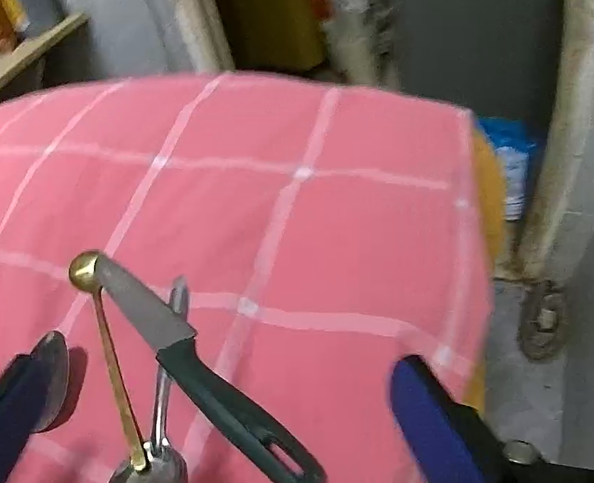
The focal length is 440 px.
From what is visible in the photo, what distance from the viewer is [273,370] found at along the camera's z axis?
188 millimetres

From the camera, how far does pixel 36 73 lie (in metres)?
0.714

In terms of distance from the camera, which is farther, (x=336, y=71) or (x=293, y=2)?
(x=336, y=71)

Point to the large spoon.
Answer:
(55, 383)

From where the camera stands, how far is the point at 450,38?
3.132 ft

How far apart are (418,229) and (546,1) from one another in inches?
38.18

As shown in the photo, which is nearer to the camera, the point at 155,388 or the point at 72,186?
the point at 155,388

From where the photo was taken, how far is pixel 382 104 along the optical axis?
0.307 metres

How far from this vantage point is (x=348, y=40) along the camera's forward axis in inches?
60.15

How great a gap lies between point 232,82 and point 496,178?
22.5cm

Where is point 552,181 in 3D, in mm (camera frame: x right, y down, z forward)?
(536, -117, 788)

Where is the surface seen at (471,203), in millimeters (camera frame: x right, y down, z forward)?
(104, -21, 244)

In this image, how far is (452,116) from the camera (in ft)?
0.980

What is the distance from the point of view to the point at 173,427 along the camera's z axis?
173 millimetres

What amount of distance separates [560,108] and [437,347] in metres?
0.727

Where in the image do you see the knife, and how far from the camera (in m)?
[211,377], 0.186 m

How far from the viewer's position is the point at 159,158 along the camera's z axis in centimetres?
29.4

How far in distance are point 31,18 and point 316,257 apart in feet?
2.666
